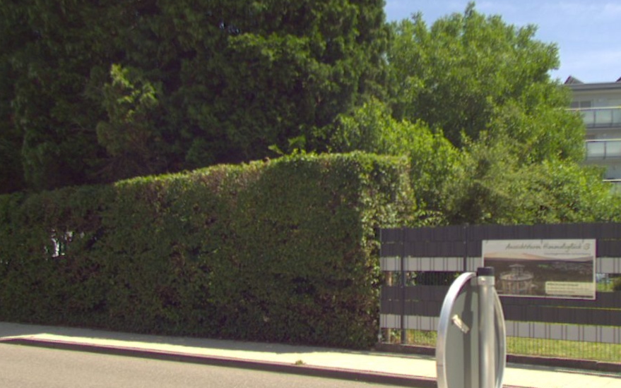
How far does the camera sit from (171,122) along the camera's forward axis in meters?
13.9

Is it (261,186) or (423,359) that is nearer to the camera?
(423,359)

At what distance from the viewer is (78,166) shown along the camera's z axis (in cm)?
1519

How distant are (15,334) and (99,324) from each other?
1695mm

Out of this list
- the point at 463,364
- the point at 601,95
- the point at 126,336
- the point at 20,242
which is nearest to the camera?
the point at 463,364

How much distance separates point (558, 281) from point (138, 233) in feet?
24.1

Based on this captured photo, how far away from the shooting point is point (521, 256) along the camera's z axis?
8.88 metres

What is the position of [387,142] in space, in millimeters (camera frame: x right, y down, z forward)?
(1308, -849, 12093)

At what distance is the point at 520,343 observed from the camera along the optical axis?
372 inches

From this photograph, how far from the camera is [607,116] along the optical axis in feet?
173

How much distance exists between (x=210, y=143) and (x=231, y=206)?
2.29 meters

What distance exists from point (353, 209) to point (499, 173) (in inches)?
105

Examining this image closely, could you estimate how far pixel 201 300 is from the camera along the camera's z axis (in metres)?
12.1

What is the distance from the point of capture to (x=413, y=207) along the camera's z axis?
11377mm

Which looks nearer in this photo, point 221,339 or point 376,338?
point 376,338

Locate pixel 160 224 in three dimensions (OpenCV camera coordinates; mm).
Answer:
(-2758, 557, 12899)

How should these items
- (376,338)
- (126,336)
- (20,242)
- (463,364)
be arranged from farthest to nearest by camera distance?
(20,242)
(126,336)
(376,338)
(463,364)

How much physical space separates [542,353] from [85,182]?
1126 cm

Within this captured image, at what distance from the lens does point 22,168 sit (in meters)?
16.6

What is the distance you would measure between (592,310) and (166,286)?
7124 millimetres

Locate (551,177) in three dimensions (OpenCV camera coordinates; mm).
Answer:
(4407, -290, 13041)

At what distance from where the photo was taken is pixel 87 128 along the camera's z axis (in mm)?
15499

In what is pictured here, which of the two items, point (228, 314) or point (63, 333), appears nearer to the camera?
point (228, 314)
